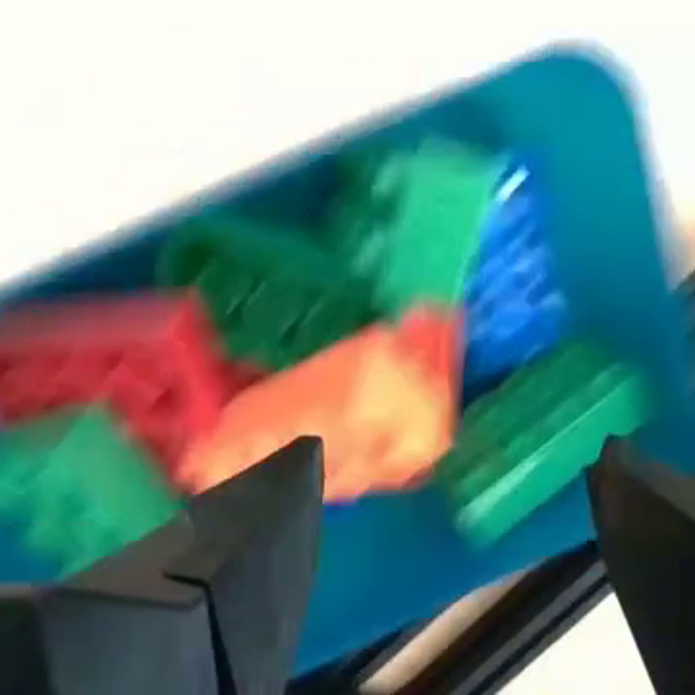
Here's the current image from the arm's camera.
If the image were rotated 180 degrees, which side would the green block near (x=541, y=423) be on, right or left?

Left

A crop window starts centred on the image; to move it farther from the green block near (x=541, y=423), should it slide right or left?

Left

